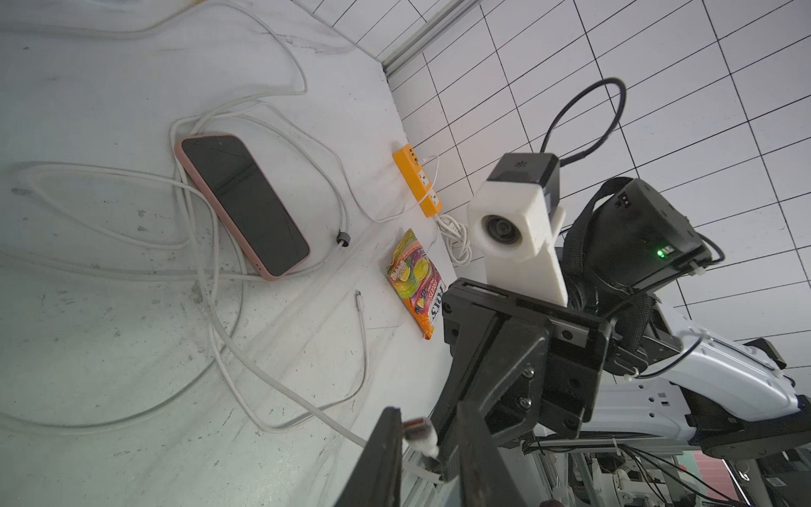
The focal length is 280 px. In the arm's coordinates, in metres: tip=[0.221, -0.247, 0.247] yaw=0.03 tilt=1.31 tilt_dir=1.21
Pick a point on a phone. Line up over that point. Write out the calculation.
Phone: pixel (221, 166)
Spot straight below the gripper: (148, 447)
Error right in the picture ≈ -0.050 m, after correcting for the viewing angle (in raw pixels, the point is right of the landing spot)
Error up in the picture ≈ 0.219 m
Picture right, in the arm's axes = (cos(yaw), sin(yaw)) = (cos(0.03), sin(0.03)) = (1.000, 0.030)
Picture up, in the arm's axes = (-sin(yaw), cos(yaw)) = (-0.030, 1.000)
Move = error right × picture right + error up × picture up = -0.050 × (1.000, 0.030) + 0.219 × (-0.030, 1.000) = (-0.057, 0.217) m
Target = tip + move = (0.221, -0.247) + (-0.057, 0.217) = (0.164, -0.030) m
Distance to move = √((-0.057)² + 0.217²) = 0.224 m
Lined up to begin with (within 0.02 m)? 0.224 ≥ 0.02, so no
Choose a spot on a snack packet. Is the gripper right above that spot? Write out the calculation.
Snack packet: pixel (415, 279)
Spot straight below the gripper: (148, 447)
Error right in the picture ≈ 0.270 m
Error up in the picture ≈ 0.251 m
Picture right, in the arm's axes = (cos(yaw), sin(yaw)) = (cos(0.03), sin(0.03)) = (1.000, 0.030)
Picture up, in the arm's axes = (-sin(yaw), cos(yaw)) = (-0.030, 1.000)
Move = error right × picture right + error up × picture up = 0.270 × (1.000, 0.030) + 0.251 × (-0.030, 1.000) = (0.262, 0.259) m
Target = tip + move = (0.221, -0.247) + (0.262, 0.259) = (0.483, 0.012) m
Distance to move = √(0.262² + 0.259²) = 0.368 m
Lined up (within 0.02 m)? 0.368 ≥ 0.02, so no
